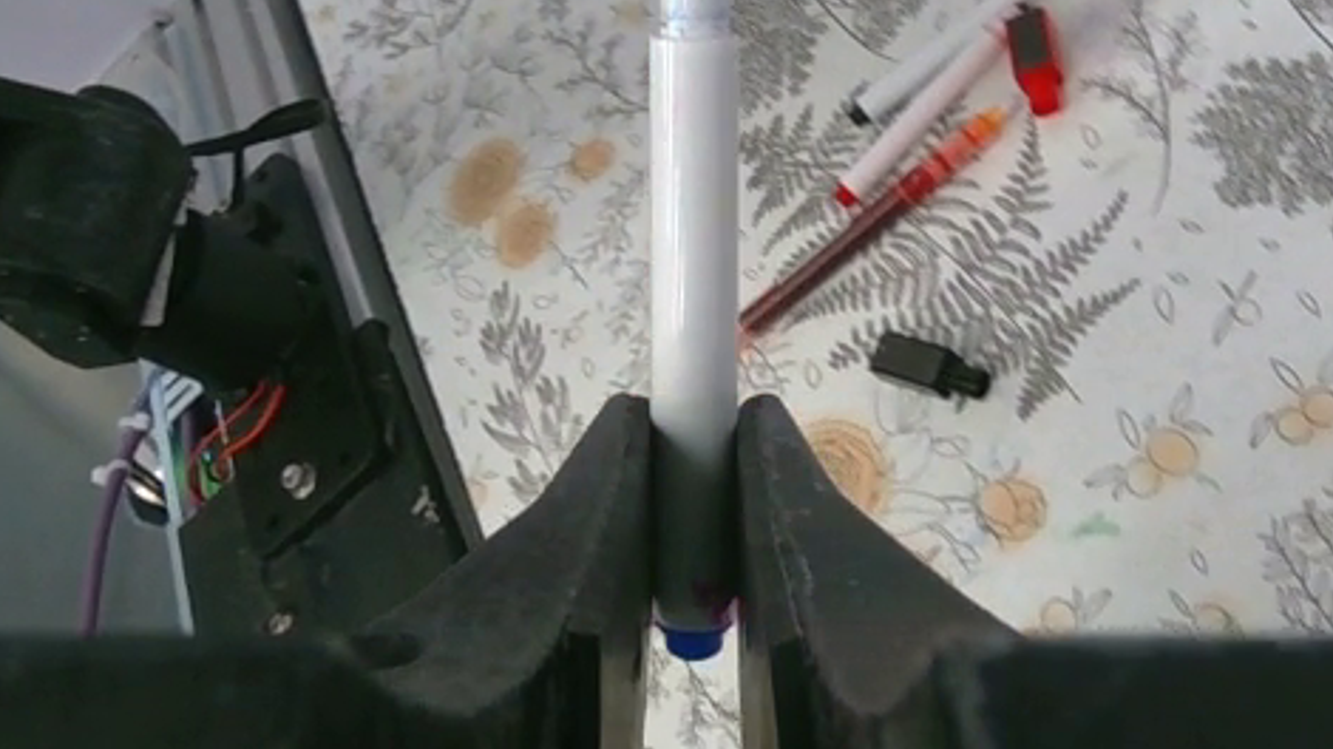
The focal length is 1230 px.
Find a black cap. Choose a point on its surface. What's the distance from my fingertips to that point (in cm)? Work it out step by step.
Where the fingertips would meet: pixel (693, 420), depth ≈ 14.9 cm
Black cap: pixel (931, 370), depth ≈ 34.3 cm
Forward = object depth - fingertip depth = 34.3 - 14.9 = 19.4 cm
Right of the fingertips ≈ 6.5 cm
Down from the fingertips ≈ 1.0 cm
Straight-line distance = sqrt(forward^2 + right^2 + down^2) = sqrt(19.4^2 + 6.5^2 + 1.0^2) = 20.5 cm
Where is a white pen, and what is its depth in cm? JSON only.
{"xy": [699, 185], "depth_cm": 12.5}
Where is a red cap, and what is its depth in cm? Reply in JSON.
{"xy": [1033, 55], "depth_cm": 36.9}
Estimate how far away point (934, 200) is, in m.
0.381
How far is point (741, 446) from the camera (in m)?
0.125
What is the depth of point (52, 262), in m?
0.411
